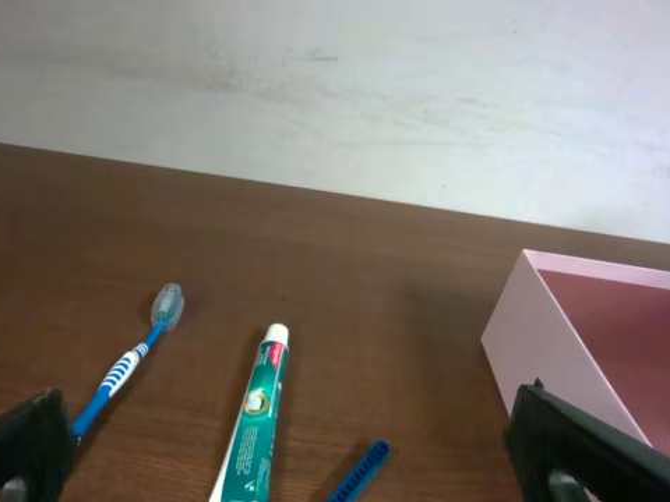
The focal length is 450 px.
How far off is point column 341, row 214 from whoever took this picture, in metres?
0.575 metres
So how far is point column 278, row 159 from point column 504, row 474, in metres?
0.451 metres
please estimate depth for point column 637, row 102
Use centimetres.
56.4 centimetres
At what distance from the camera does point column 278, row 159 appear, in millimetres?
608 millimetres
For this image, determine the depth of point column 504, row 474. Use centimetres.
29.0 centimetres
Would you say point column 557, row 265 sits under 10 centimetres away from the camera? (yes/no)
no
